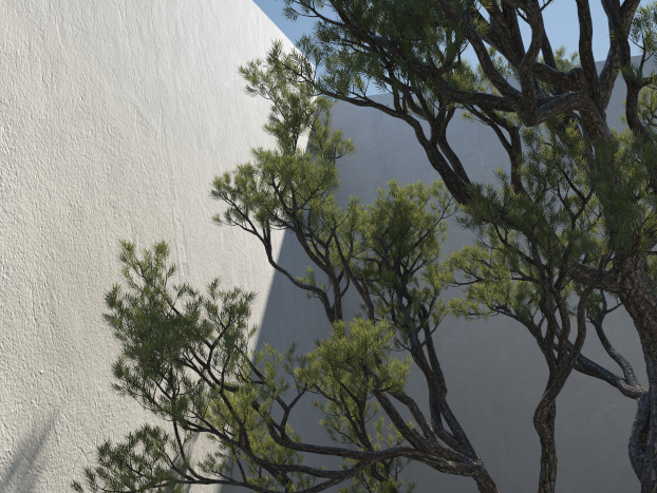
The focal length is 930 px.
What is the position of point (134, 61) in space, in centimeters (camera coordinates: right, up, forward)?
(-69, 65, 345)

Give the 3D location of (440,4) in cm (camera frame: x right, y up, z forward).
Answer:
(27, 57, 230)

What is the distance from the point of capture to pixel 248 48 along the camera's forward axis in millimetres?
4926

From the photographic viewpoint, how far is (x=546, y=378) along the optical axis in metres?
5.95

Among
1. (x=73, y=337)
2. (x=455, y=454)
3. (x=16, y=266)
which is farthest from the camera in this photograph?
(x=455, y=454)

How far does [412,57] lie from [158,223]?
132 centimetres

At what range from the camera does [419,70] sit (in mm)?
2545

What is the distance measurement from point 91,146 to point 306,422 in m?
2.60

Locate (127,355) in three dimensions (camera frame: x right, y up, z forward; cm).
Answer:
(-53, -28, 244)

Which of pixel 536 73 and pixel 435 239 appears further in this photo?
pixel 435 239

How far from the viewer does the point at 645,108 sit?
138 inches

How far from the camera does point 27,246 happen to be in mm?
2558

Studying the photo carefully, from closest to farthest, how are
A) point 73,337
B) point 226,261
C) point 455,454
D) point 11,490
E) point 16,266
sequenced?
point 11,490, point 16,266, point 73,337, point 455,454, point 226,261

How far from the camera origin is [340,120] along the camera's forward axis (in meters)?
6.36

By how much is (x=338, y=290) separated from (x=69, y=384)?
0.83 m

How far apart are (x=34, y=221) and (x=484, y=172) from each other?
3.98 m

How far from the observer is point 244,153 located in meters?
4.63

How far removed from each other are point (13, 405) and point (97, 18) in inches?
55.8

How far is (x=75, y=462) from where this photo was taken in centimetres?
263

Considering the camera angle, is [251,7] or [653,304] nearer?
[653,304]

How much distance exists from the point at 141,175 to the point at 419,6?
128 centimetres

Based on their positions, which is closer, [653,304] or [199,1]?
[653,304]

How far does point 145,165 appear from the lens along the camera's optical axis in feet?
11.2
